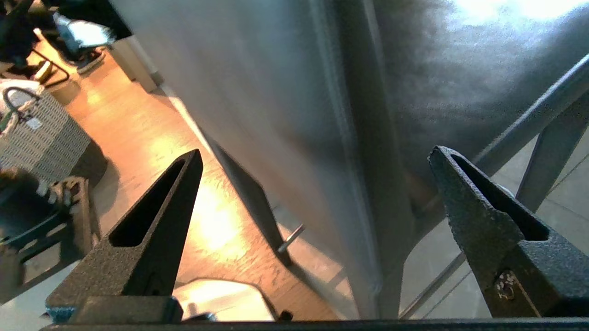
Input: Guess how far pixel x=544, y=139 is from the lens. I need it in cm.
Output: Roughly 42.4 centimeters.
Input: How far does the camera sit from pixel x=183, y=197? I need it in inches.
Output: Pixel x=183, y=197 sits about 4.0 inches away.
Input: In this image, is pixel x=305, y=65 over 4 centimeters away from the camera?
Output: yes
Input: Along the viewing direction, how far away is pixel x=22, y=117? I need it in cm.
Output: Approximately 107.9 centimeters.
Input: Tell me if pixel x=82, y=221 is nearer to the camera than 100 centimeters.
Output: yes
